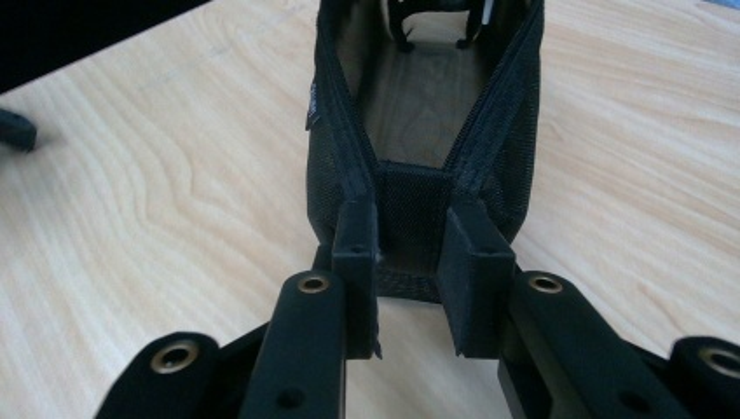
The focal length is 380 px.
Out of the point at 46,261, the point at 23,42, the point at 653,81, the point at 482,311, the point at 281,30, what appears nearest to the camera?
the point at 482,311

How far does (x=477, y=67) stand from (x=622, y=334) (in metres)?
0.171

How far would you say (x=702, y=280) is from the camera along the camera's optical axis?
15.4 cm

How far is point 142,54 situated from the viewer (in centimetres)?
29.8

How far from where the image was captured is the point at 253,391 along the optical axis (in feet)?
0.160

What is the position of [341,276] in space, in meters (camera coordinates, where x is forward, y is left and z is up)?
(0.074, 0.005, -0.013)

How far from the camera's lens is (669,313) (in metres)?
0.148

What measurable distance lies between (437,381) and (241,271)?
9.7 cm

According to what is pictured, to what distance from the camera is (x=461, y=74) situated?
0.239 meters

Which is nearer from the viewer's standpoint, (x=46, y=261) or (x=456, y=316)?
(x=456, y=316)

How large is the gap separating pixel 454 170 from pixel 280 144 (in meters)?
0.150

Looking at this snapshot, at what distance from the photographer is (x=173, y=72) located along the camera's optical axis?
0.280 meters

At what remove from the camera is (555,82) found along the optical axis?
236 millimetres

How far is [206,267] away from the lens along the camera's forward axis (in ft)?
0.582

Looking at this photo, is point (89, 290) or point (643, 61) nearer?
point (89, 290)

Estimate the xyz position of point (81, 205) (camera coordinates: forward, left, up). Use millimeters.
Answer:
(208, 159, 2)

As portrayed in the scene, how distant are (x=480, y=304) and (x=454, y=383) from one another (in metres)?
0.078

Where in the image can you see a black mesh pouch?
[419, 149]
